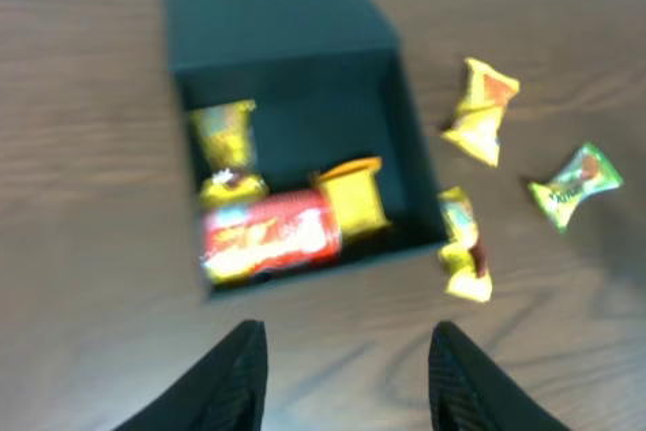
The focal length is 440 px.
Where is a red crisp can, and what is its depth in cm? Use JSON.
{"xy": [274, 233], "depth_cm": 34.1}
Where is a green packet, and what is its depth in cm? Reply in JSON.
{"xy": [589, 177], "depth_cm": 45.8}
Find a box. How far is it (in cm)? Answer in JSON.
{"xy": [282, 37], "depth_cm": 38.1}
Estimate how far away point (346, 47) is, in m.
0.379
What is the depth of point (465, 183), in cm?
45.8
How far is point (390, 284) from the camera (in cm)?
41.5
